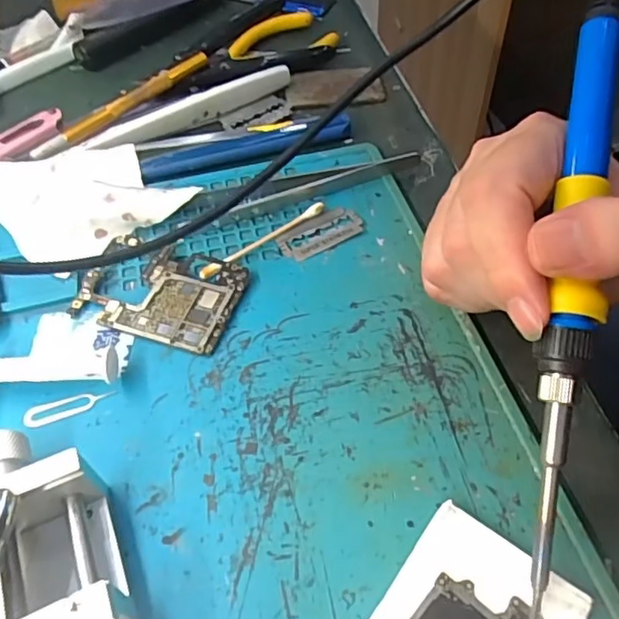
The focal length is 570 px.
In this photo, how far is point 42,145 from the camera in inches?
12.58

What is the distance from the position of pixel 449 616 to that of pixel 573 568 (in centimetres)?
4.6

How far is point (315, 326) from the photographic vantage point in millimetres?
244

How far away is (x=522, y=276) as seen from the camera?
6.60 inches

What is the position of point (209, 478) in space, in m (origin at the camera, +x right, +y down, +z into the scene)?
(-0.035, 0.060, 0.208)

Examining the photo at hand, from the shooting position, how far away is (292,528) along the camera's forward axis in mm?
196

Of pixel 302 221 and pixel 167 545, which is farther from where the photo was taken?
pixel 302 221

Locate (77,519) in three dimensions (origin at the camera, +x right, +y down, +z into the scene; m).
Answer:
(-0.071, 0.065, 0.184)

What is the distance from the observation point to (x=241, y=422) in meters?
0.220

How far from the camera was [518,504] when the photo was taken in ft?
0.635

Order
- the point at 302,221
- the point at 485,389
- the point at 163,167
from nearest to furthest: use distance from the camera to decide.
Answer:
1. the point at 485,389
2. the point at 302,221
3. the point at 163,167

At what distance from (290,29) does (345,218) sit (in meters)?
0.190

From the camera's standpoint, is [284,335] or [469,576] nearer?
[469,576]

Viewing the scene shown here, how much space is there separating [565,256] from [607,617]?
11.3cm

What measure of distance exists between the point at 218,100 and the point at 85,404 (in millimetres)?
191

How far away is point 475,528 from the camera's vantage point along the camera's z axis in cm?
18.6

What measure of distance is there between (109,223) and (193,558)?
15.9 cm

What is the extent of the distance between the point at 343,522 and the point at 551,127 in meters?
0.151

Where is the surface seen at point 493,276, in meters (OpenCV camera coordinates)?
(0.058, -0.010, 0.174)

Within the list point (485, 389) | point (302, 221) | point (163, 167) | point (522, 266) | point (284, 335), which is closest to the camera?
point (522, 266)

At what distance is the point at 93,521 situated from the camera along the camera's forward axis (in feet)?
0.636

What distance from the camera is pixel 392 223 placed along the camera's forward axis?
0.913 feet

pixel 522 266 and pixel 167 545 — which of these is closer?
pixel 522 266
